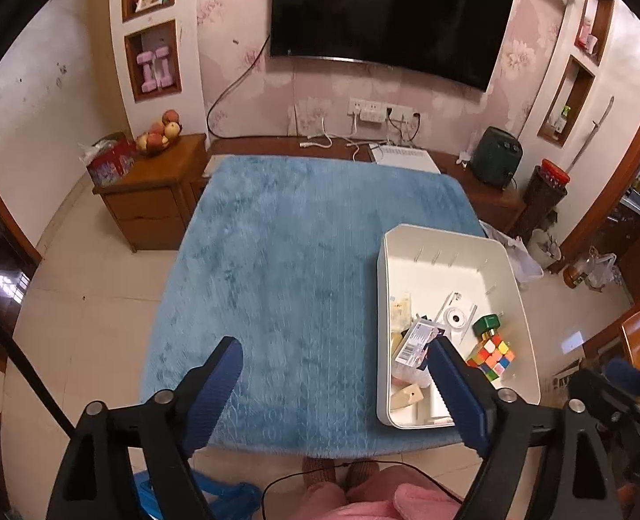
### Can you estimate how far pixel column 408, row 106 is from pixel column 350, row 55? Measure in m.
0.419

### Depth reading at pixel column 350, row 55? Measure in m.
0.942

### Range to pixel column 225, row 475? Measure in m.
0.703

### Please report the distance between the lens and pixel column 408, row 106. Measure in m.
1.187

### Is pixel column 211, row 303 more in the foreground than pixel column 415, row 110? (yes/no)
Yes.

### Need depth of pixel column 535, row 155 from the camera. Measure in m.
1.203

